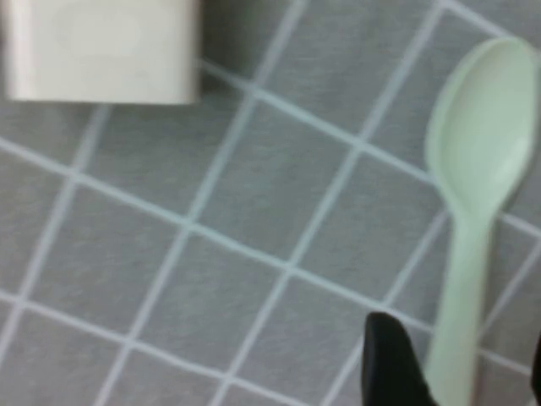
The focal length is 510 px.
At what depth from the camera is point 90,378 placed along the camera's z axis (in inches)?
7.42

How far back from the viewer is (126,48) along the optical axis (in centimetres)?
12.7

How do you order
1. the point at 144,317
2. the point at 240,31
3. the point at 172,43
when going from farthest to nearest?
the point at 144,317, the point at 240,31, the point at 172,43

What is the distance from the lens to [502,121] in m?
0.170

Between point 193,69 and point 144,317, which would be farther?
point 144,317

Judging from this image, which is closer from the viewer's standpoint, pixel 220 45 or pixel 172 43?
pixel 172 43

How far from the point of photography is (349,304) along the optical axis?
0.617 feet

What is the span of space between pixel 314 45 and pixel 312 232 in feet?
0.201

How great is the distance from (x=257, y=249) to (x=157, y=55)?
0.075 metres

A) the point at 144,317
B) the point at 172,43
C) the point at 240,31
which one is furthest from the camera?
the point at 144,317

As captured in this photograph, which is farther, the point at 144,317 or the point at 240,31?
the point at 144,317

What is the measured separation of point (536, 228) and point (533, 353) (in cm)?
5.4

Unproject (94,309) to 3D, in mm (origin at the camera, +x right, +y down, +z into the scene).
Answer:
(-61, 33, 180)

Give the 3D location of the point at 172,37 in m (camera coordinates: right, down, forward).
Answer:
(-0.024, -0.044, 0.127)

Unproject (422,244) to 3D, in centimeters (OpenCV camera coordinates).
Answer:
(5.4, 1.1, 18.3)

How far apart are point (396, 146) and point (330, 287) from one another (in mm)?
55

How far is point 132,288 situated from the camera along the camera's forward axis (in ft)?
0.584

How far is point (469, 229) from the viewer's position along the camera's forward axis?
18.0cm

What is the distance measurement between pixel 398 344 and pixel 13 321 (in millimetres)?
139

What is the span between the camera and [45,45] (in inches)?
4.85

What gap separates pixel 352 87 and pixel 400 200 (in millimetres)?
42

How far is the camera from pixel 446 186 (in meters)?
0.175

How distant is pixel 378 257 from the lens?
18.3cm
